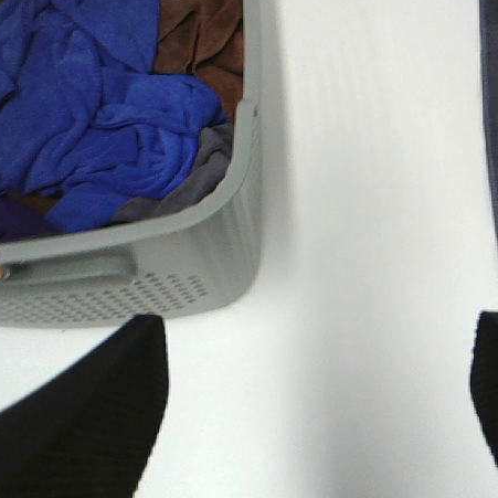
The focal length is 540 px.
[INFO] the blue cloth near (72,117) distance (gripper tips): 15.2 inches
